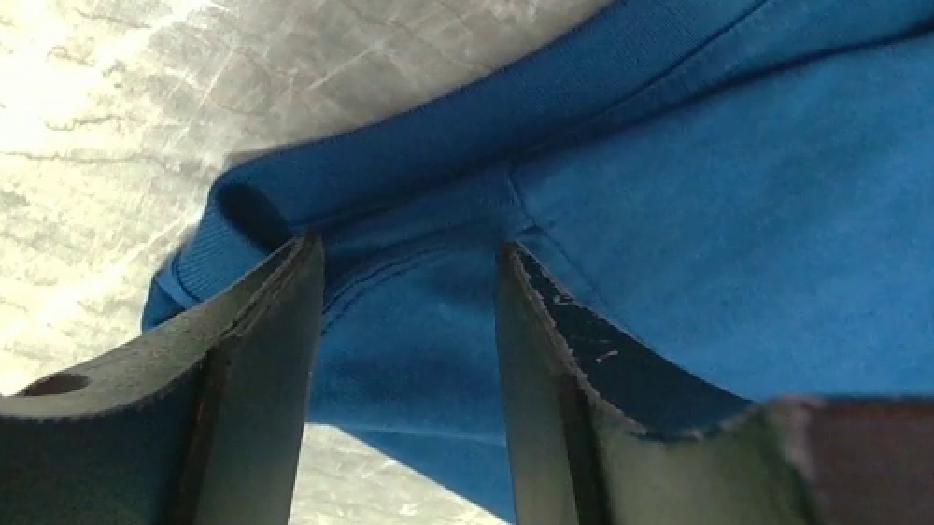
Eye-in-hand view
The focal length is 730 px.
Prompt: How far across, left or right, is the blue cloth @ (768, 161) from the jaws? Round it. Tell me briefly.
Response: It comes to 7cm right.

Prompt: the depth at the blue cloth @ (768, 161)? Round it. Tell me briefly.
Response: 14cm, roughly.

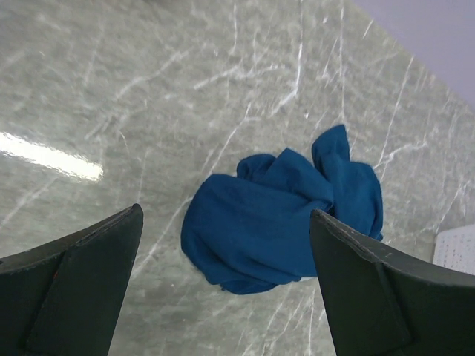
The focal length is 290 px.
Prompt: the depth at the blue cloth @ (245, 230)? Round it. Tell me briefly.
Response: 36cm, roughly.

